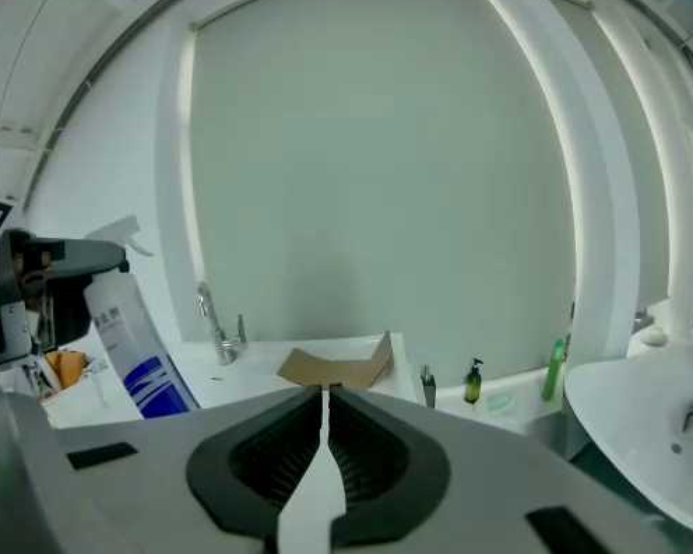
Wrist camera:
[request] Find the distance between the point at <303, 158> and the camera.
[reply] It's 0.67 meters away.
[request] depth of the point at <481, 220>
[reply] The camera is 0.64 meters from the point at <481, 220>.
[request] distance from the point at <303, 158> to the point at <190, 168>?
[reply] approx 0.53 meters
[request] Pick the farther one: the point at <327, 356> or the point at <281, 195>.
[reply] The farther one is the point at <281, 195>.
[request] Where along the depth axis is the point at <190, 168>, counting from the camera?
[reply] Looks like 0.72 meters.
